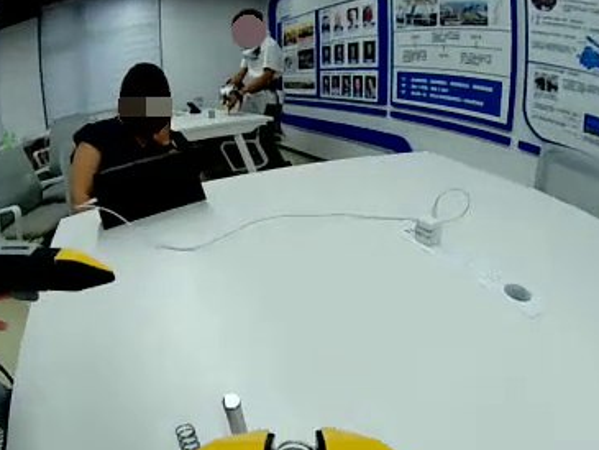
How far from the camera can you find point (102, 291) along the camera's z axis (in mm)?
406

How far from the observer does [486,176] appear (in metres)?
0.923

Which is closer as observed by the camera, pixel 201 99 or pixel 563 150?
pixel 563 150

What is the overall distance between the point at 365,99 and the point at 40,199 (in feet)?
9.513

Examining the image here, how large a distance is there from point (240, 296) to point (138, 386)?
0.536ft

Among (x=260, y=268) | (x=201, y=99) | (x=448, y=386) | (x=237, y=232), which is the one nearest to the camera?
(x=448, y=386)

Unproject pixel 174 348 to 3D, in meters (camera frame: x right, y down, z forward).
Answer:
(-0.125, 0.120, 0.311)

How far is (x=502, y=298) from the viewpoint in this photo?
0.375 meters

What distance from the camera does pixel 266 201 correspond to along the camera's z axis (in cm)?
69.5

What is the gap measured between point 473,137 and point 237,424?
2488mm

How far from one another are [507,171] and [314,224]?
6.560ft

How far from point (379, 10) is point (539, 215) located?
271.7 cm

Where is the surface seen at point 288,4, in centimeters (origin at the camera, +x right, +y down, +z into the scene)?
(-14.3, -289.8, 384.2)

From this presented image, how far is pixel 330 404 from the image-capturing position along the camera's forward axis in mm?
250

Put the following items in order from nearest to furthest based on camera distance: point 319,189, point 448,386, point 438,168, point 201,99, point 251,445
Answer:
1. point 251,445
2. point 448,386
3. point 319,189
4. point 438,168
5. point 201,99

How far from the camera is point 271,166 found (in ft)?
9.094

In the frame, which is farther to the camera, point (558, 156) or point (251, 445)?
point (558, 156)

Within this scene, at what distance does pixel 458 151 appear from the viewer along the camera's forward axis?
2.344 meters

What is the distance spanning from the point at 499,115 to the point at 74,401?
2.461 meters

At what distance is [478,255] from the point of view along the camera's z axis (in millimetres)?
478

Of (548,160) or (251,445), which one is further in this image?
(548,160)

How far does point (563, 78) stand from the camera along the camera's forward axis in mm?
1433

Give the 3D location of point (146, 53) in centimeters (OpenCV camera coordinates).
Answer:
(-199.1, -234.4, 388.0)
